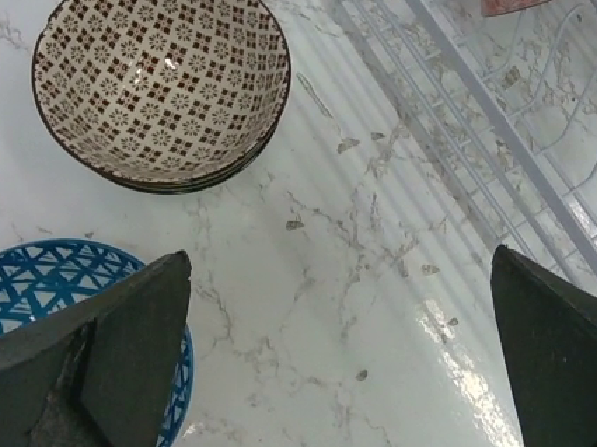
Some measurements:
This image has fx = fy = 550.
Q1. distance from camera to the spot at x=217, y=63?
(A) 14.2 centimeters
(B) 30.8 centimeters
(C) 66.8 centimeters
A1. (B)

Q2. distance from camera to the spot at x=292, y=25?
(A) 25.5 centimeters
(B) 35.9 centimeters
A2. (B)

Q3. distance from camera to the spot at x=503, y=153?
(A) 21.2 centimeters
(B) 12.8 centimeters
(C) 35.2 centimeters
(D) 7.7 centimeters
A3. (C)

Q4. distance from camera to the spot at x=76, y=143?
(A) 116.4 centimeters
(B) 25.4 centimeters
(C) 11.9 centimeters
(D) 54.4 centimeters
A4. (B)

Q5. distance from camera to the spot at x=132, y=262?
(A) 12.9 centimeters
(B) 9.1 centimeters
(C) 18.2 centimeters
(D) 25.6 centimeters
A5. (D)

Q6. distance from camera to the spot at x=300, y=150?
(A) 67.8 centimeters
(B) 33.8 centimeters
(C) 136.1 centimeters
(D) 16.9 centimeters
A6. (B)

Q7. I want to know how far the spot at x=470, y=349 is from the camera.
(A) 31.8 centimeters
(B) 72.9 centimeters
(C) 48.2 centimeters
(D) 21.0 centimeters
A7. (A)

